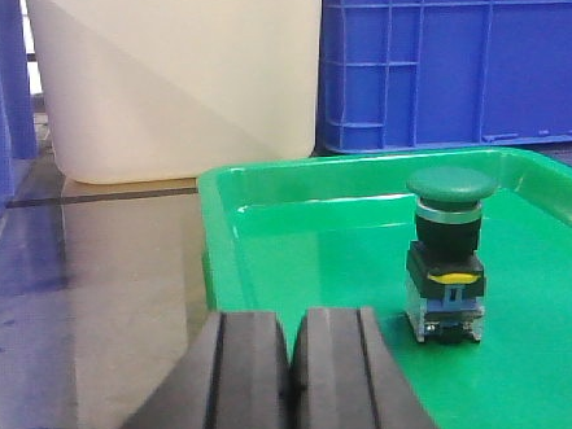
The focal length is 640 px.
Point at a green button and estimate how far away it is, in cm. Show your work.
Location: (439, 185)
Opposite edges: (407, 185), (497, 185)
Size in pixels = 497 − 407 = 90 px
Real size ≈ 3.8 cm
Distance from the camera = focal length × real size ÷ size in pixels = 640 × 3.8 ÷ 90 = 27.0 cm
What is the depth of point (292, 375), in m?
0.093
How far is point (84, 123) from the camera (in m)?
0.503
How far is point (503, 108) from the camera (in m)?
0.598
